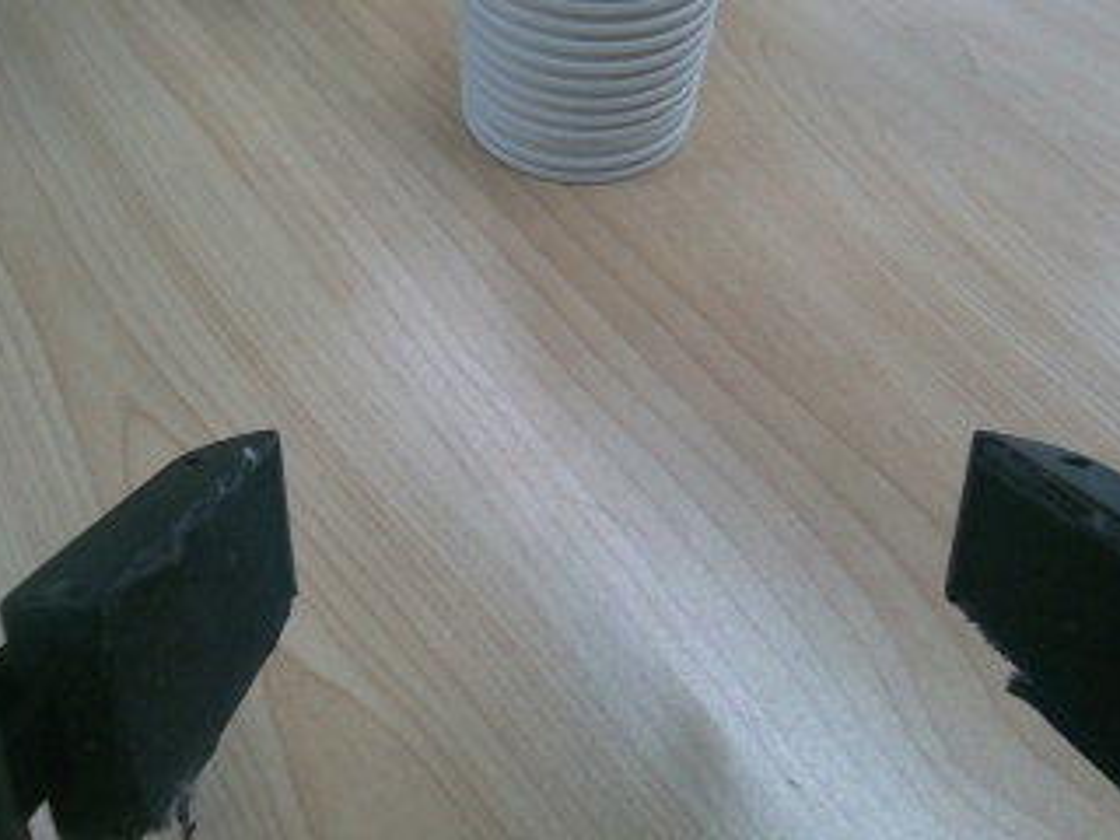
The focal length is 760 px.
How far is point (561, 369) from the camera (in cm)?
19.2
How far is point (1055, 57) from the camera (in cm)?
26.5
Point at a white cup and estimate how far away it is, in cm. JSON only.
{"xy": [582, 68], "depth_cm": 19.1}
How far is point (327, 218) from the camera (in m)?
0.214
